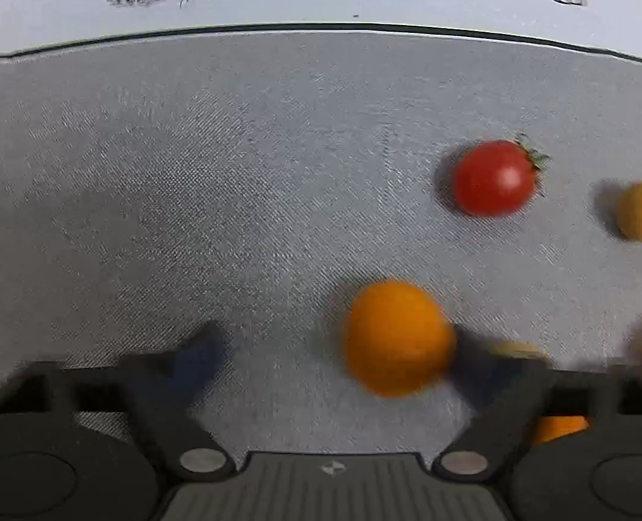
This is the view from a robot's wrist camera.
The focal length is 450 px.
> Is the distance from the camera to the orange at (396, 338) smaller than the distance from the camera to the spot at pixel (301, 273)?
Yes
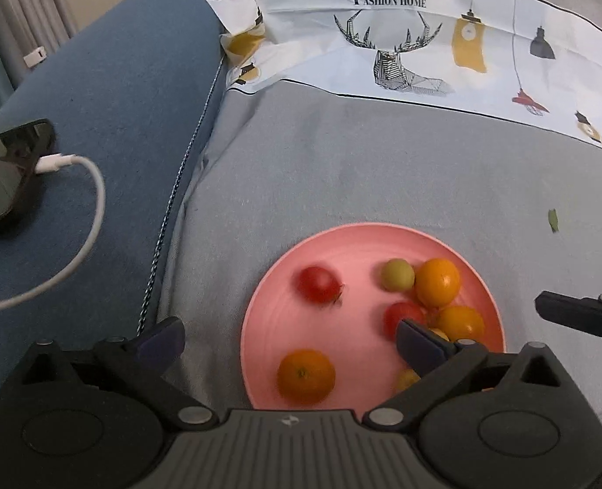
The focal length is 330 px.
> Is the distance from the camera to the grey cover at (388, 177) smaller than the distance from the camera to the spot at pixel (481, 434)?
No
